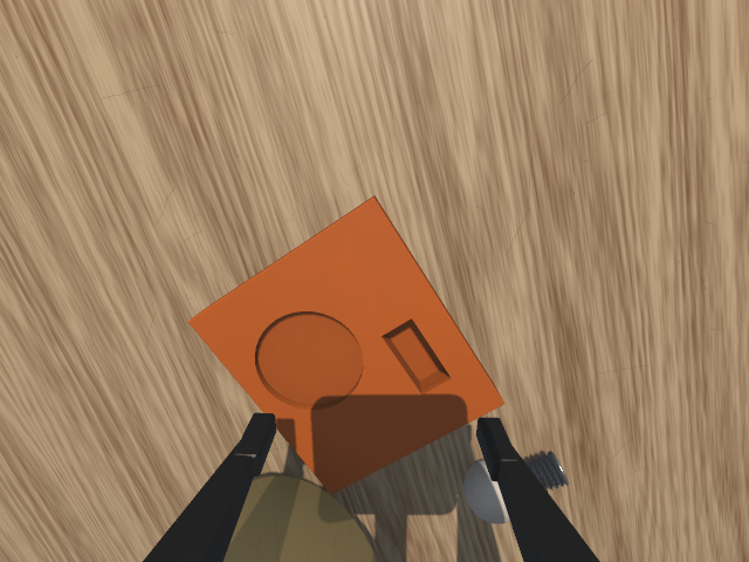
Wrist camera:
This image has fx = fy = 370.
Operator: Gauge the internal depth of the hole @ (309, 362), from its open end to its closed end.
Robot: Around 0.003 m.
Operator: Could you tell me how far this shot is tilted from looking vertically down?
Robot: Around 15°.
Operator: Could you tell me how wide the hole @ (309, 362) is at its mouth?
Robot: Around 0.041 m.
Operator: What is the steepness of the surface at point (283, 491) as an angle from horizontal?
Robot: Around 90°.
